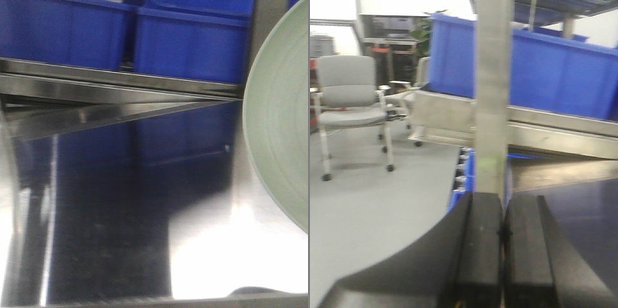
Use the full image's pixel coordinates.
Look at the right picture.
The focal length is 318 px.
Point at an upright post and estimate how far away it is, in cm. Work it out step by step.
Pixel: (492, 96)
Opposite edges: (475, 100), (508, 101)
Size in the image = sqrt((508 - 475)^2 + (101 - 100)^2) = 33 px
Real size: about 6.1 cm
Distance from the camera = focal length * real size / size in the image = 318 * 6.1 / 33 = 58.8 cm
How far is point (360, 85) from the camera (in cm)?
268.4
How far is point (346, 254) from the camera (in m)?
1.51
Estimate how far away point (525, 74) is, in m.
0.74
